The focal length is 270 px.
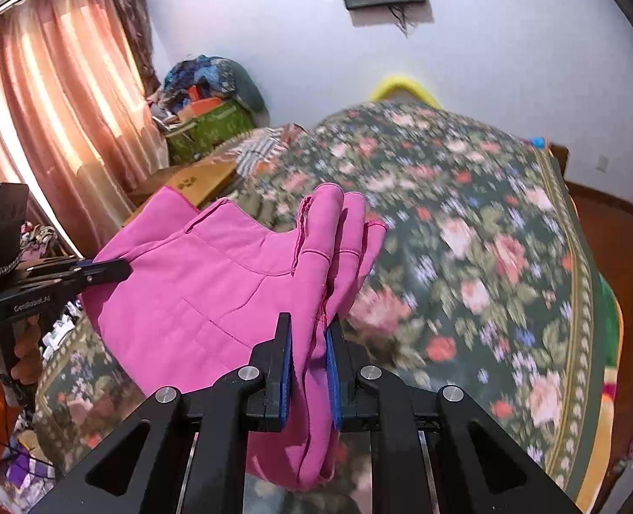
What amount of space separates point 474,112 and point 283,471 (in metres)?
1.53

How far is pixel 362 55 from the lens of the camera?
108.8 centimetres

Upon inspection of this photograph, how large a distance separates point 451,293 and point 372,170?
0.963 ft

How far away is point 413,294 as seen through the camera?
26.0 cm

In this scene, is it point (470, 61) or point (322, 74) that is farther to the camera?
point (322, 74)

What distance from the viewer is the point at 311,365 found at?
9.8 cm

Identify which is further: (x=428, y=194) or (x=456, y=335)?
(x=428, y=194)

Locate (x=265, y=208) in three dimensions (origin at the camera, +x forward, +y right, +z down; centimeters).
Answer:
(44.5, -8.6, -8.4)

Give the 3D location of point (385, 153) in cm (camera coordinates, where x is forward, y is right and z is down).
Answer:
(48.2, 13.7, -20.3)

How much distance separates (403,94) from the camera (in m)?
1.16

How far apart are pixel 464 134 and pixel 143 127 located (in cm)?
186.8

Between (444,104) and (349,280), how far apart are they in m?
1.44

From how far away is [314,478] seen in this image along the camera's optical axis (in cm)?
8.4

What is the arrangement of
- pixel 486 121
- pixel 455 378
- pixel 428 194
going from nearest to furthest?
1. pixel 455 378
2. pixel 428 194
3. pixel 486 121

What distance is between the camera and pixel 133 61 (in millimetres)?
1202

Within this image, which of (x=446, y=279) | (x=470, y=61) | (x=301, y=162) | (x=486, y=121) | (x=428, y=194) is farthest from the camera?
(x=486, y=121)

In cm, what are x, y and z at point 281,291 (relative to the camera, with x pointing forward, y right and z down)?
(15.5, -2.0, 2.0)

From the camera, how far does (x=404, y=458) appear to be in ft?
0.14

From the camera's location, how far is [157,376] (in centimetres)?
12.1

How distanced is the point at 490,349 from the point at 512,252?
0.12m

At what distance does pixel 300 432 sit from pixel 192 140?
173.1 cm

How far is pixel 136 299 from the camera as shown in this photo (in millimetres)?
166

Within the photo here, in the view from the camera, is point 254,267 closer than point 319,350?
No
